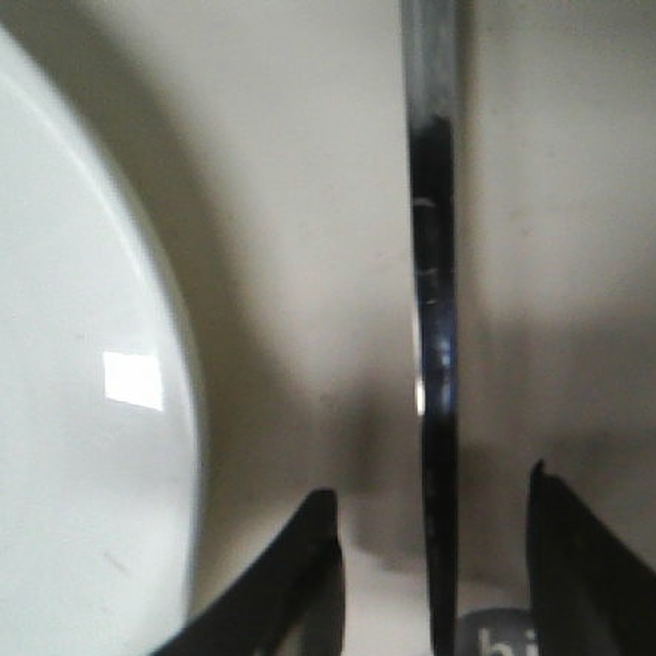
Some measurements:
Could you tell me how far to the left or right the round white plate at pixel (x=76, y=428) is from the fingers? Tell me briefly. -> 6.8 cm to the left, roughly.
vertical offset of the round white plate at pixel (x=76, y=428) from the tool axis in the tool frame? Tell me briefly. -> 0.6 cm up relative to the gripper axis.
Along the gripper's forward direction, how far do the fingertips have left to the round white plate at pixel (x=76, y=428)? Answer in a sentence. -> It's 2.5 cm.
